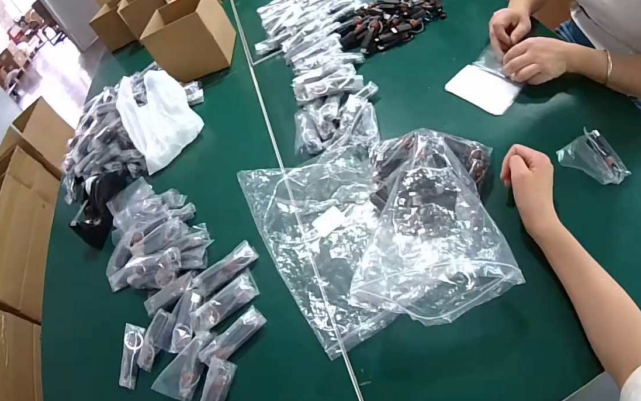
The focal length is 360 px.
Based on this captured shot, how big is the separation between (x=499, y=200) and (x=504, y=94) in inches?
7.93

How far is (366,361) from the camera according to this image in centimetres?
37.6

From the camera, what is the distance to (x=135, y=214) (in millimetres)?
546

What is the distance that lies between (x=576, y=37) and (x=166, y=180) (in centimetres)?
90.6

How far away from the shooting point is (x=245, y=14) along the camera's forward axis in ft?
3.116

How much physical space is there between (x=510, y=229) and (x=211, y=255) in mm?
412

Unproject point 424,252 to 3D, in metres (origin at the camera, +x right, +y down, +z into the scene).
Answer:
(0.122, 0.062, 0.408)

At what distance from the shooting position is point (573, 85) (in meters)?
0.475

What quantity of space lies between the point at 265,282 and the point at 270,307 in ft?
0.116

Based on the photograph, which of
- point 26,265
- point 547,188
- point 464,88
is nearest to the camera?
point 547,188

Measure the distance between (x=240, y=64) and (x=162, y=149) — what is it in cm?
28.1

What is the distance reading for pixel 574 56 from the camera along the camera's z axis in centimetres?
43.1

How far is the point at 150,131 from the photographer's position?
0.642 meters

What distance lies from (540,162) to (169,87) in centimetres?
65.3

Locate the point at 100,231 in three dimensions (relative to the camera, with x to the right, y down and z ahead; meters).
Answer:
(-0.422, 0.062, 0.594)

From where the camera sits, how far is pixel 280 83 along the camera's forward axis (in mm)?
676

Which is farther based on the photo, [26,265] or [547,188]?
[26,265]

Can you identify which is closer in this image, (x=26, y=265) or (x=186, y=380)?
(x=186, y=380)

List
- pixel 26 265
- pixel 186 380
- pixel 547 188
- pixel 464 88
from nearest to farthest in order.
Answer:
pixel 547 188, pixel 186 380, pixel 464 88, pixel 26 265

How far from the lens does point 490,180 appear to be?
44.6 centimetres

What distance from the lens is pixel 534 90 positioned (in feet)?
1.615

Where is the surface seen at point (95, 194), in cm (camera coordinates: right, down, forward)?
(-43.1, -0.9, 59.0)
